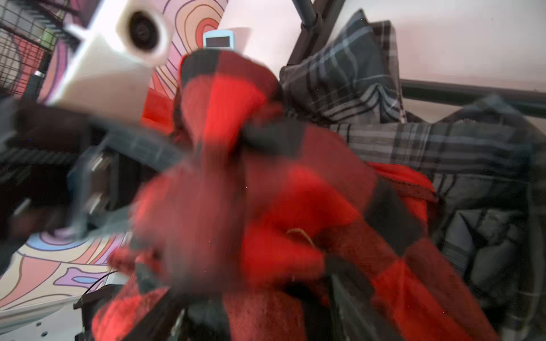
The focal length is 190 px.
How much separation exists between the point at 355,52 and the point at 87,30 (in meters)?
0.16

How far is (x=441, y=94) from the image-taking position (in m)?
0.19

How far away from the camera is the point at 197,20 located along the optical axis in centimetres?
53.9

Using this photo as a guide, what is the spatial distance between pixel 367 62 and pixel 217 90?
0.10m

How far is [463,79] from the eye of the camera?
0.21 meters

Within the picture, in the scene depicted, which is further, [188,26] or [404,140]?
[188,26]

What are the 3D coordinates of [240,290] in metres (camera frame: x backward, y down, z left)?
(-0.063, 0.037, 0.008)

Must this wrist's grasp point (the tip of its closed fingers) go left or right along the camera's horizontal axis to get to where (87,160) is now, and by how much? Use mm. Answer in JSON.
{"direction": "left", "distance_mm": 102}

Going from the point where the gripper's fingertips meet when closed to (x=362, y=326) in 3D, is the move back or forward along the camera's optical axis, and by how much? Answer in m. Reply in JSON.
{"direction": "back", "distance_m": 0.040}

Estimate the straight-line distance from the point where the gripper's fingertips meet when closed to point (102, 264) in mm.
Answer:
733

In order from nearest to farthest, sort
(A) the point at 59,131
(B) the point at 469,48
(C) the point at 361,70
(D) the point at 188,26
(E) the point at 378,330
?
(E) the point at 378,330 → (A) the point at 59,131 → (C) the point at 361,70 → (B) the point at 469,48 → (D) the point at 188,26

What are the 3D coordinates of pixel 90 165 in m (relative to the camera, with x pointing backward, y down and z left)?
(-0.106, -0.003, 0.096)

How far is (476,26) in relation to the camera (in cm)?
21.2

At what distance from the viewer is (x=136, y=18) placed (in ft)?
0.38

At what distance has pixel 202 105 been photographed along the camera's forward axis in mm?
77

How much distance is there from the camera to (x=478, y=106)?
104mm

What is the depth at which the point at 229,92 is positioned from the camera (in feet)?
0.26

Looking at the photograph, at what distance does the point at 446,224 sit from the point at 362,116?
79 mm

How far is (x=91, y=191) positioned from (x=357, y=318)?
136 mm

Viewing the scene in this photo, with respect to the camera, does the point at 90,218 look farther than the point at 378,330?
Yes

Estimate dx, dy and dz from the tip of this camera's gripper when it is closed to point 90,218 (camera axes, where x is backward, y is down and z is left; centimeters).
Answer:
(-1.0, -2.6, 10.0)

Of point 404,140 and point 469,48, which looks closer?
point 404,140

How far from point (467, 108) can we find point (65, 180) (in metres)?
0.24

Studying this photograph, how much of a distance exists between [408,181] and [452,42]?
8.96 inches

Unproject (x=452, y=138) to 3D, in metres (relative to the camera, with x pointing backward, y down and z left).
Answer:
(-0.102, -0.016, -0.101)

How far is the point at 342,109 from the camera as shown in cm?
14.3

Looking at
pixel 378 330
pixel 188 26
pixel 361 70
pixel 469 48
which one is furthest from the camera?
pixel 188 26
